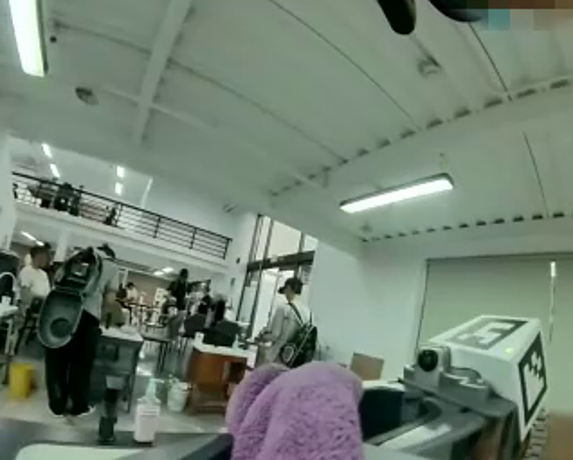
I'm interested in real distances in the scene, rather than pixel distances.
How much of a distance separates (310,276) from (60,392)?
181.05 inches

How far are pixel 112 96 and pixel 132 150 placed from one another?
67.6cm

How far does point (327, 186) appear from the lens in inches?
122.45

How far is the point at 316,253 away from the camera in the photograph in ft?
18.33

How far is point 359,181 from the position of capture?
3036 mm

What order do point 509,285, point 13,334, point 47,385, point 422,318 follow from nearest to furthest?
point 47,385 < point 13,334 < point 509,285 < point 422,318

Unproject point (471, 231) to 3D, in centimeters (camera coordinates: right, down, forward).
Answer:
(250.5, -8.2, 345.1)

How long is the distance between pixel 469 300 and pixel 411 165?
216.1cm

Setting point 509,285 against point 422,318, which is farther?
point 422,318

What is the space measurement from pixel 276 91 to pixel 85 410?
10.316 ft

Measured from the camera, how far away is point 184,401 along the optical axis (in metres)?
2.41

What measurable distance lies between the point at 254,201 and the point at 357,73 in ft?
6.96

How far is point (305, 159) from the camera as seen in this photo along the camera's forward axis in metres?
2.96

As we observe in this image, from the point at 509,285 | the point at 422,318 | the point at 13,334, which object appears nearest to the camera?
the point at 13,334

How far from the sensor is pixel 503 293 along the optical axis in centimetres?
303.8

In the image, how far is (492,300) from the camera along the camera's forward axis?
311.3cm

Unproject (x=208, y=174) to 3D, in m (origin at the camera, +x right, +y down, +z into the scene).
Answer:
(-0.928, -0.698, 3.272)

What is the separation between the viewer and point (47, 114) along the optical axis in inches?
89.55

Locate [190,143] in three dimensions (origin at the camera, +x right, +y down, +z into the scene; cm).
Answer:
(-101.6, -97.2, 289.6)

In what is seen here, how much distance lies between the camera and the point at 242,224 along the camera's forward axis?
18.758 ft

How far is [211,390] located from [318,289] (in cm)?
304.5

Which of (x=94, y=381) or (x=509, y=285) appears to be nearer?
(x=94, y=381)

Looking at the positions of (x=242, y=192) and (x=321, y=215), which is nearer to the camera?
(x=242, y=192)
